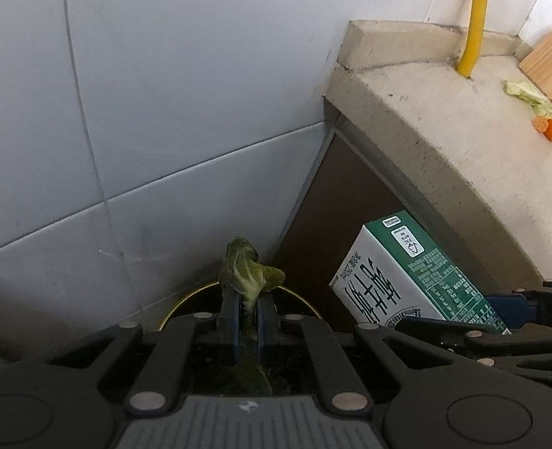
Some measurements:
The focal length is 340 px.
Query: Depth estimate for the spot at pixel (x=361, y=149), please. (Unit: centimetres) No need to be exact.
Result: 31
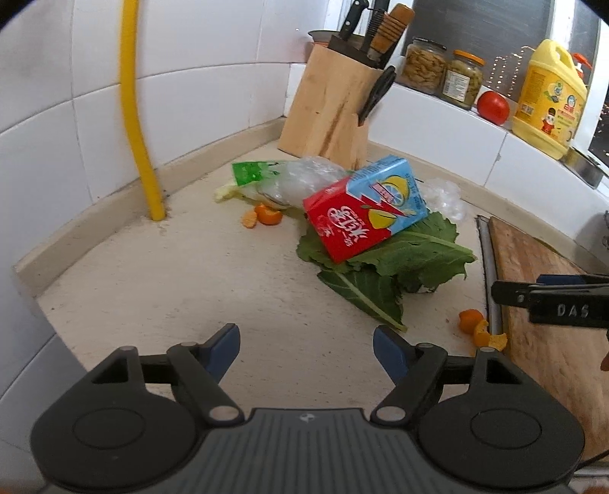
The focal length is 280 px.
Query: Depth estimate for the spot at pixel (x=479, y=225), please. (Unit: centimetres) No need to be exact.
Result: 42
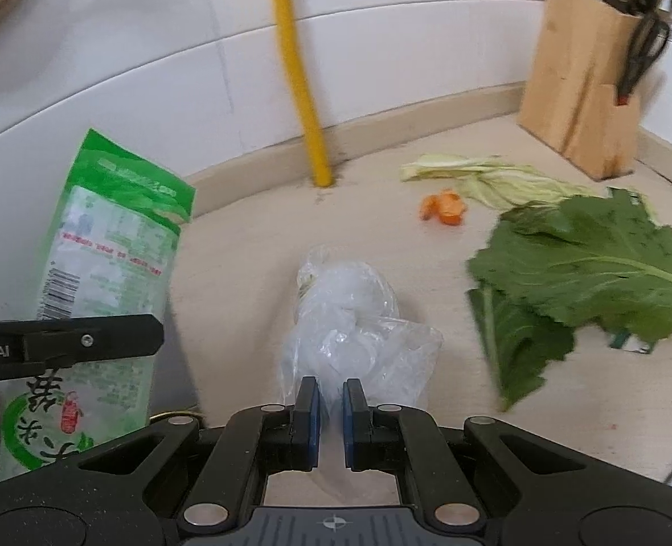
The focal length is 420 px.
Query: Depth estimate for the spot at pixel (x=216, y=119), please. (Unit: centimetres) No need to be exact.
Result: 39
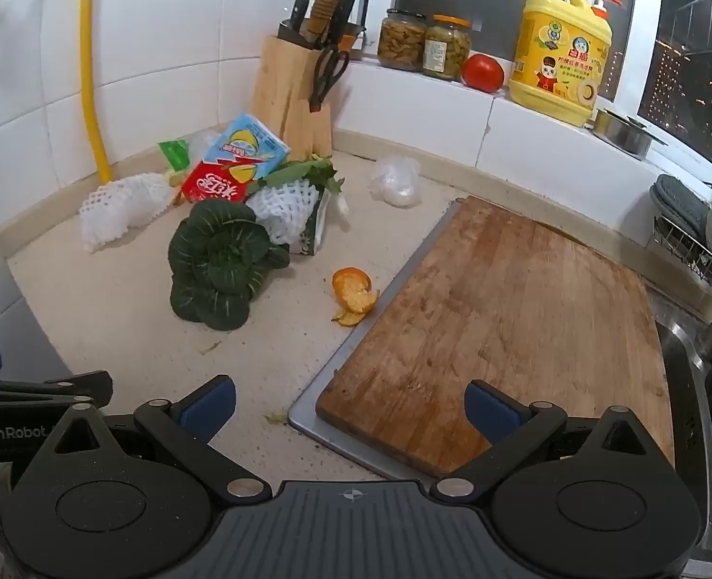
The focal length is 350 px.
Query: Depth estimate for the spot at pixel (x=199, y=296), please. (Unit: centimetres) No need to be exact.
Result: 27
